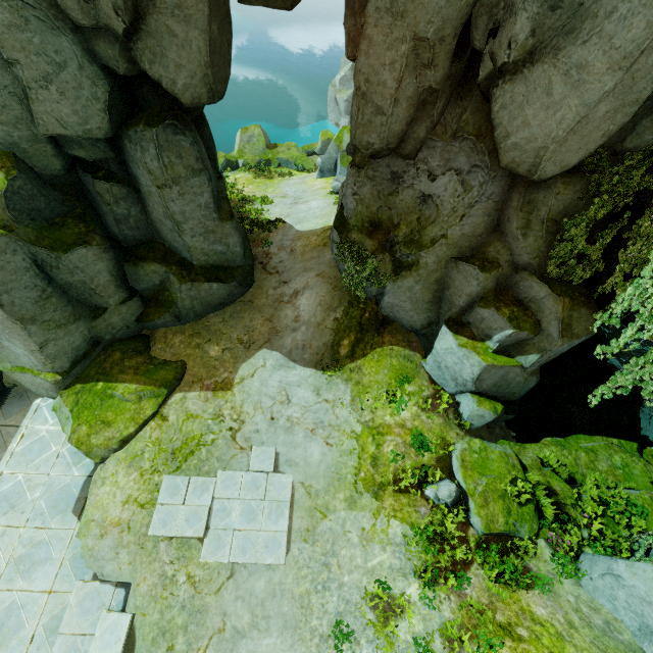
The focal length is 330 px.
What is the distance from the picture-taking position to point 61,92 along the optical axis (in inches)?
323

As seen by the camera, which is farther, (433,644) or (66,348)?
(66,348)

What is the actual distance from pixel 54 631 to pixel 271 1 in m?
17.4

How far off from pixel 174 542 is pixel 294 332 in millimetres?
7705

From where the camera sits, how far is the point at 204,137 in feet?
38.2

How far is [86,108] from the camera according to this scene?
863cm

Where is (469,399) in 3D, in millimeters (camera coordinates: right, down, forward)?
(4819, 2453, 10977)

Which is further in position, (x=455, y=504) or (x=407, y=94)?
(x=455, y=504)

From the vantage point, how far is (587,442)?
12.0 metres

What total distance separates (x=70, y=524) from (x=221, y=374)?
6.23m

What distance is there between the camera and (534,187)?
8398 mm

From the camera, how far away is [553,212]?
8.39m

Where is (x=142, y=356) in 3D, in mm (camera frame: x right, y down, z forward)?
(-7086, 1158, 12562)

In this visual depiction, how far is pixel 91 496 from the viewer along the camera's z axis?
10.3m

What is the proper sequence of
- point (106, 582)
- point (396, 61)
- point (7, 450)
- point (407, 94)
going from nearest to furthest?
point (396, 61) → point (407, 94) → point (106, 582) → point (7, 450)

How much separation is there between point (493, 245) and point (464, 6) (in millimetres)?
5461

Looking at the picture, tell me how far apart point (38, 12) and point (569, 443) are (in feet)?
62.2

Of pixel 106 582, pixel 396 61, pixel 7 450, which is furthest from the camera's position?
pixel 7 450

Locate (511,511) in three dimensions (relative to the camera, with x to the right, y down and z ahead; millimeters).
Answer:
(5415, 5415, 9547)

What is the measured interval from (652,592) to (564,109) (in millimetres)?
10224

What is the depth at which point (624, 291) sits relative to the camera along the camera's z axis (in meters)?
7.99

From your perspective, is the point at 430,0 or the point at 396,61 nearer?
the point at 430,0

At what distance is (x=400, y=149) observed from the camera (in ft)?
30.8
